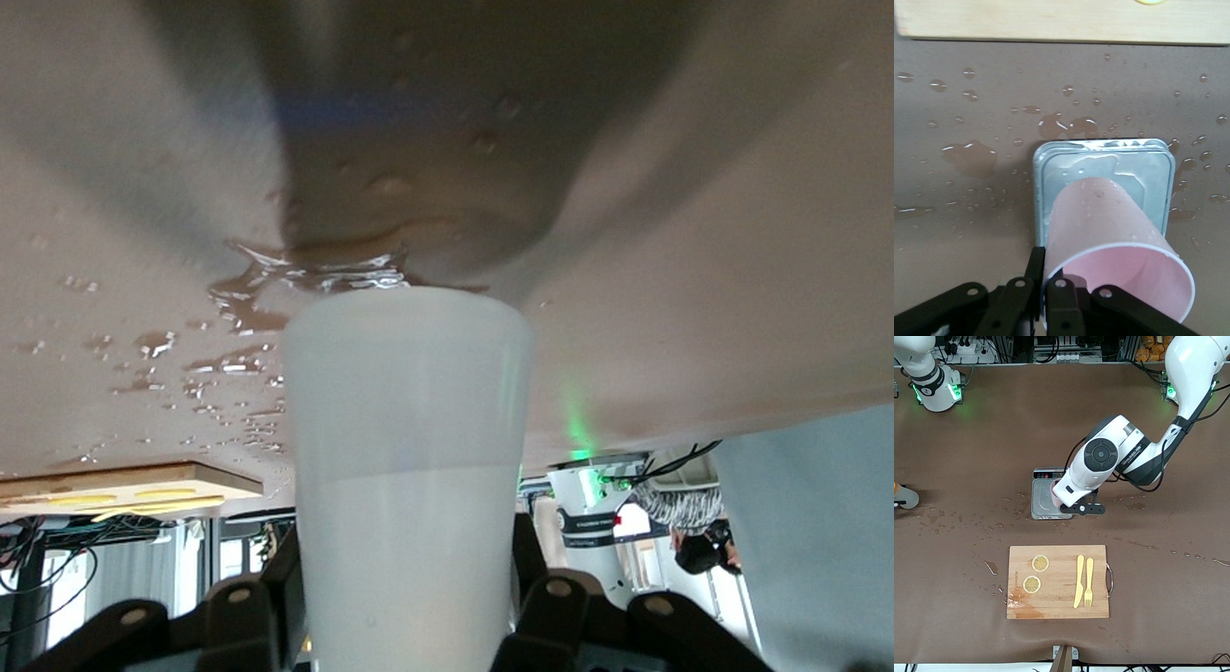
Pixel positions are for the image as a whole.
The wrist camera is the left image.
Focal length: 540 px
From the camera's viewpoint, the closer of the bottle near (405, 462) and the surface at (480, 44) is the surface at (480, 44).
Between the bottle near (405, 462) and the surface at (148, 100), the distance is 82 millimetres.
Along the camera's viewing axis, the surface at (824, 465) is 1513 millimetres out.
